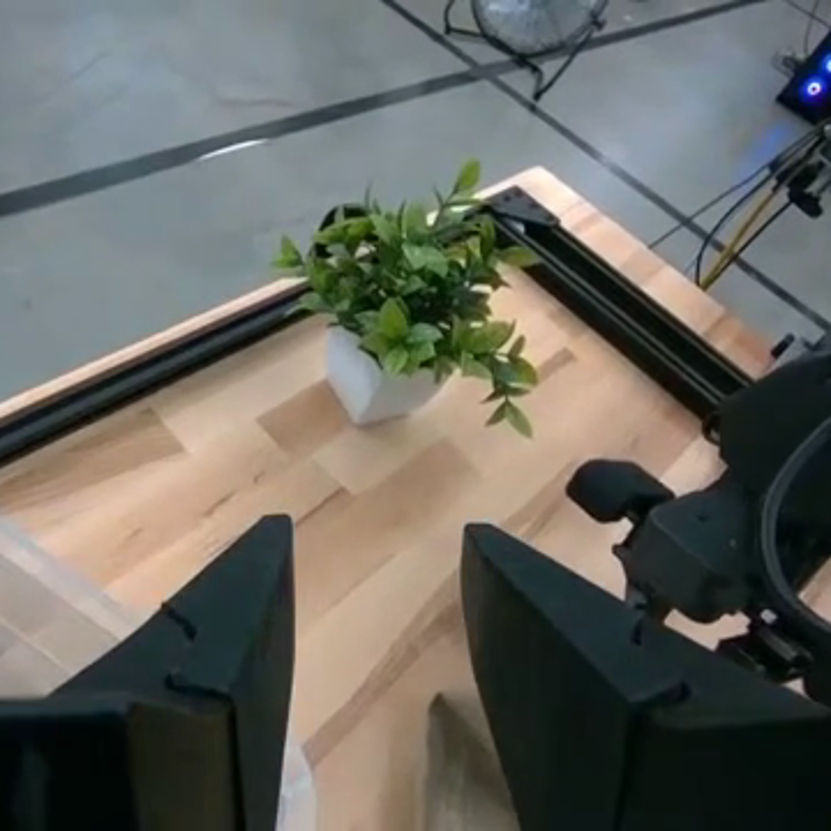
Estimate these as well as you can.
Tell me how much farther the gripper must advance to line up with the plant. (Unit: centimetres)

35.5 cm more.

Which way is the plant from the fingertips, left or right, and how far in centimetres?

From here, 3.5 cm right.

